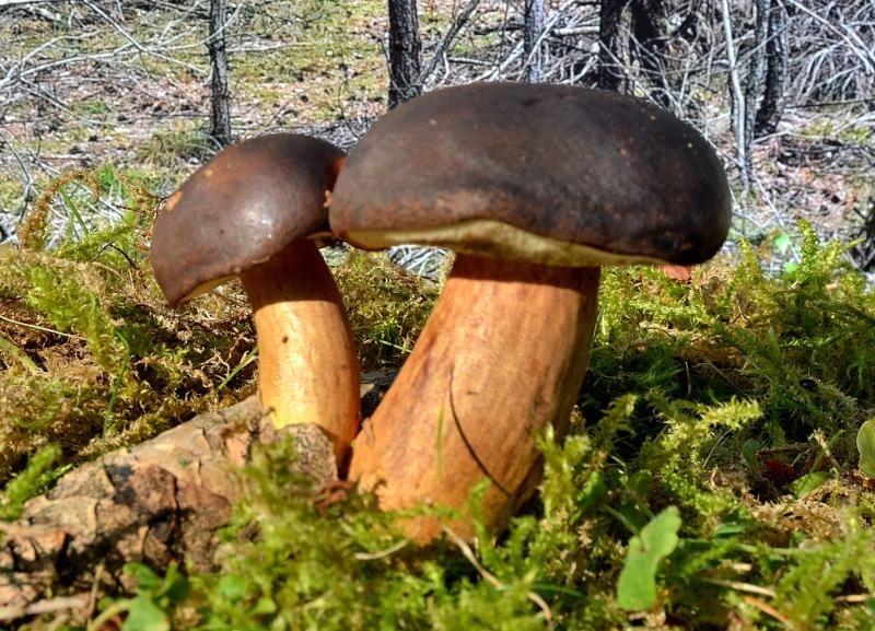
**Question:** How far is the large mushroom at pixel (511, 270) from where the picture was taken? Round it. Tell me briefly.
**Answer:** About 24 cm.

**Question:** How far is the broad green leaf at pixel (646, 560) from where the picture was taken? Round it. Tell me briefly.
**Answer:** About 23 cm.

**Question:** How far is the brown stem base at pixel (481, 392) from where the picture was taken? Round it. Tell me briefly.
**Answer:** About 24 cm.

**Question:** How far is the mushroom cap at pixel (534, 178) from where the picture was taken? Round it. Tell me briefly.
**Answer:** About 22 cm.

